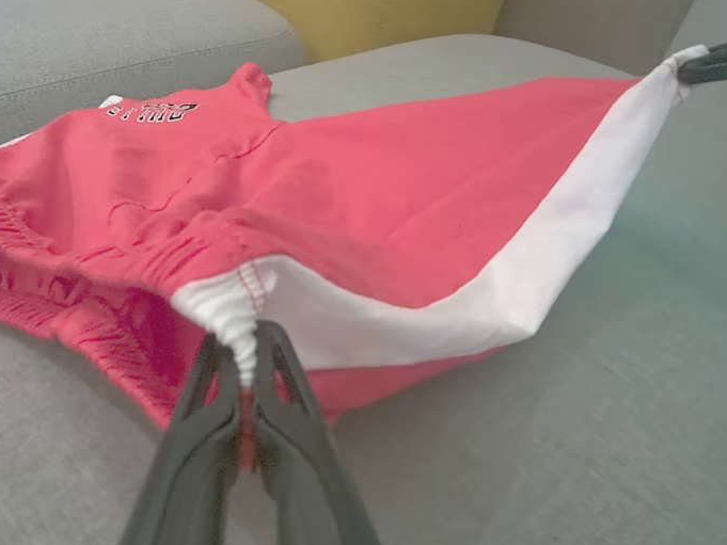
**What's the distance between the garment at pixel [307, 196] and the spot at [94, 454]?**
The distance of the garment at pixel [307, 196] from the spot at [94, 454] is about 146 millimeters.

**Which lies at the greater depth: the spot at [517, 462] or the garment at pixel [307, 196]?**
Of the pair the spot at [517, 462] and the garment at pixel [307, 196], the one farther out is the garment at pixel [307, 196].

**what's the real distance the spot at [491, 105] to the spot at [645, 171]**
Straight-line distance, the spot at [491, 105] to the spot at [645, 171]: 156 millimeters.

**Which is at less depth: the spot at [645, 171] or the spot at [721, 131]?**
Depth-wise, of the spot at [645, 171] and the spot at [721, 131], the nearer is the spot at [645, 171].

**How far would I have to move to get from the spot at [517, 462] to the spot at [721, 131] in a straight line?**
The actual distance between the spot at [517, 462] and the spot at [721, 131] is close to 423 millimeters.

